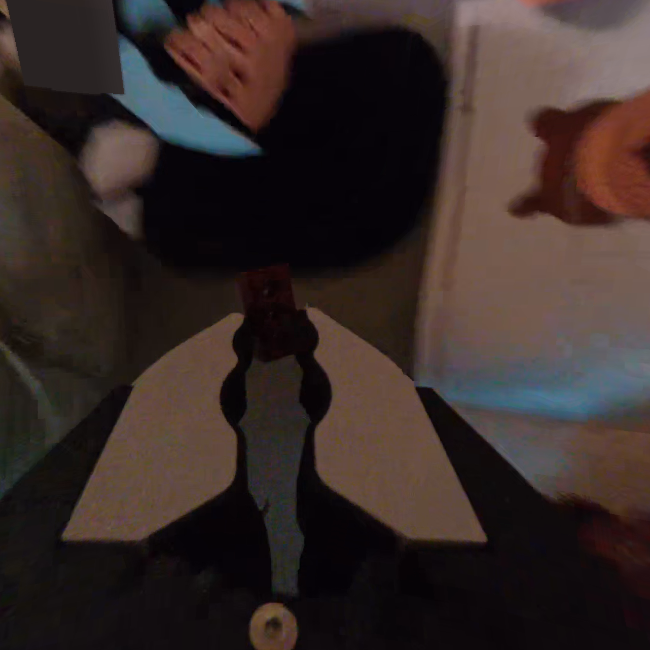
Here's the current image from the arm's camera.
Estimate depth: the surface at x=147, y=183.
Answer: That's 261 mm.
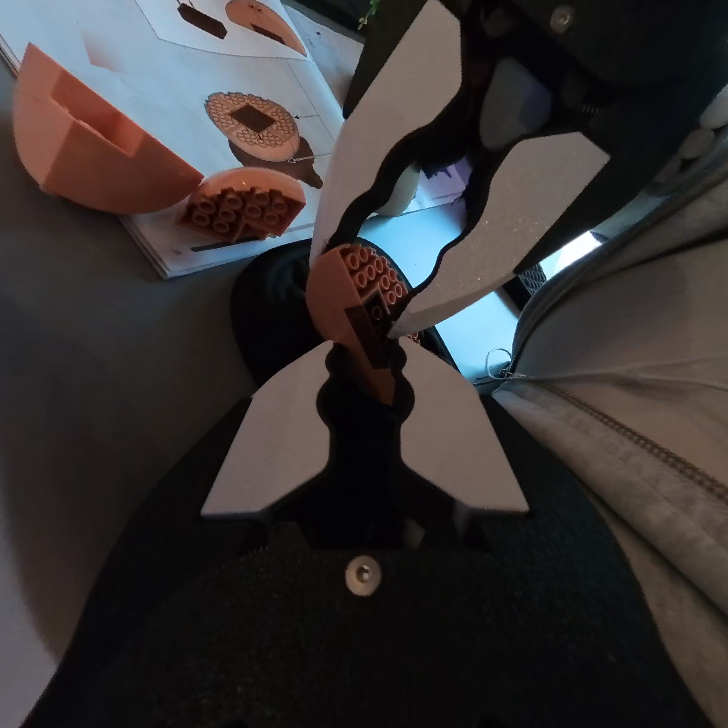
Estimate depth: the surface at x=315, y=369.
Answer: That's 106 mm.
